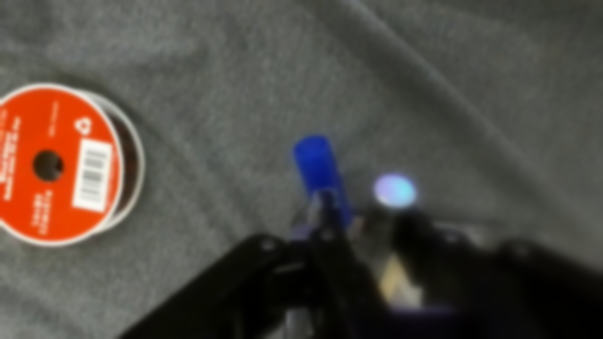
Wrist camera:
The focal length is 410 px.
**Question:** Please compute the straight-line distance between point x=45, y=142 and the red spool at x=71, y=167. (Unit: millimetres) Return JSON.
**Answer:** {"answer_mm": 22}

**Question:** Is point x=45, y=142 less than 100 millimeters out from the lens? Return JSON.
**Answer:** {"answer": false}

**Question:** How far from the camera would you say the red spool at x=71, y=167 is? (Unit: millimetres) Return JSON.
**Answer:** {"answer_mm": 256}

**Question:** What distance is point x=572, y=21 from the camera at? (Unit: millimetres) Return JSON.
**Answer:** {"answer_mm": 250}

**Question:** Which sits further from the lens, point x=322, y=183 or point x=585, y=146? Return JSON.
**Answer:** {"answer": "point x=585, y=146"}

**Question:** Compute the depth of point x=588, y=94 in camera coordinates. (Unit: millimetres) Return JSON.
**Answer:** {"answer_mm": 257}

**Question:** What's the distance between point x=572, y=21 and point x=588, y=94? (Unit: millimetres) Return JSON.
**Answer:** {"answer_mm": 46}

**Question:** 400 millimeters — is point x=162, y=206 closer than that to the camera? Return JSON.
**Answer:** {"answer": true}

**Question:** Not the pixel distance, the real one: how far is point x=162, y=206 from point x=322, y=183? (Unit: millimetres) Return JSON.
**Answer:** {"answer_mm": 148}

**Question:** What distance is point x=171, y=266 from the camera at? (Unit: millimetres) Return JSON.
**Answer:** {"answer_mm": 285}

